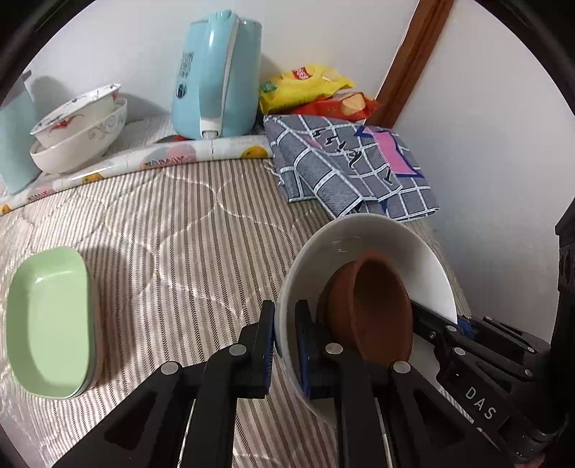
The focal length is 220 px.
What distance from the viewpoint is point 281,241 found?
9.53 inches

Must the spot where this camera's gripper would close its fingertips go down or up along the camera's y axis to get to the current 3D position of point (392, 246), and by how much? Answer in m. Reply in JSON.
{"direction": "up", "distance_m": 0.037}

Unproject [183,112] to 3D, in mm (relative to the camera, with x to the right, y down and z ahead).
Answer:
(-147, -201, 252)

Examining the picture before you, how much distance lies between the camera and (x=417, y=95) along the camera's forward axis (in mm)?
369

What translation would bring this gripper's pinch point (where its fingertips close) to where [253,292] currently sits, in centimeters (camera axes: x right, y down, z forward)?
(-2.9, 0.5, 7.5)

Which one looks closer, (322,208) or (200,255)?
(200,255)

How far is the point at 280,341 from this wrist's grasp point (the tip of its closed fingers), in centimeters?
4.2

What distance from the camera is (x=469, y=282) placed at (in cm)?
35.3

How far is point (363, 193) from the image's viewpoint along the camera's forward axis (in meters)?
0.227

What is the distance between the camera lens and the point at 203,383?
0.058m

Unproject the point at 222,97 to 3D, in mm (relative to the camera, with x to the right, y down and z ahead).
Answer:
(-73, -183, 211)

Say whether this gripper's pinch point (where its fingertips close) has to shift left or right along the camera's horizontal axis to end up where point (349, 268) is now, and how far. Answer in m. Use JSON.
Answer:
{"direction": "right", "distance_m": 0.034}

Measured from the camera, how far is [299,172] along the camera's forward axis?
9.73 inches

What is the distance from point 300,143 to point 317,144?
0.134 ft

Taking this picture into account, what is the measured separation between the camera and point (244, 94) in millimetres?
259

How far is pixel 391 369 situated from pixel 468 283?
468mm

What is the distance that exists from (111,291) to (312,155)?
0.260 metres

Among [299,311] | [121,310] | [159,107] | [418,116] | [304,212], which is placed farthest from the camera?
[418,116]

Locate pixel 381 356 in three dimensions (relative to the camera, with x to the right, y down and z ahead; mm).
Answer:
(60, 65, 115)

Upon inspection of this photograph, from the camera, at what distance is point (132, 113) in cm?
30.4

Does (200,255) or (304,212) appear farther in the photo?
(304,212)

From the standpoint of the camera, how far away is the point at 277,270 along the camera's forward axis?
222 millimetres

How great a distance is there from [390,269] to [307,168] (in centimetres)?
15.7

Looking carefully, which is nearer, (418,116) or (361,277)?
(361,277)

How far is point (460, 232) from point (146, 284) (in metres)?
0.553

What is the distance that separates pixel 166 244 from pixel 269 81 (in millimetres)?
338

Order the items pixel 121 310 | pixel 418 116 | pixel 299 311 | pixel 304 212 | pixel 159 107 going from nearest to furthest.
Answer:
pixel 299 311
pixel 121 310
pixel 304 212
pixel 159 107
pixel 418 116
